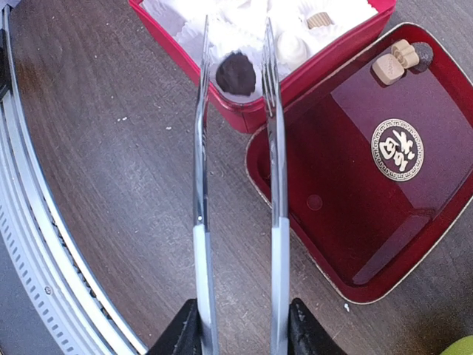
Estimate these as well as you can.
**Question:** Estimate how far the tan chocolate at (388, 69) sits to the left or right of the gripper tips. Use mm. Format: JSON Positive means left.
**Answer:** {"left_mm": -132}

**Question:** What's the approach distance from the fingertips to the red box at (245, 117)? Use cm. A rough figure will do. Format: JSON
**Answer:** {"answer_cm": 10}

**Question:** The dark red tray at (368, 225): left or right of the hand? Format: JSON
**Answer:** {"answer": "right"}

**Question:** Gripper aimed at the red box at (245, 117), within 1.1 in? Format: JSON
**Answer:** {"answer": false}

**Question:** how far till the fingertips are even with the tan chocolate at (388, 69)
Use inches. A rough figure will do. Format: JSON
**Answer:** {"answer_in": 6}

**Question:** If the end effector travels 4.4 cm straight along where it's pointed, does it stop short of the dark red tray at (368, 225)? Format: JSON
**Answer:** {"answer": true}

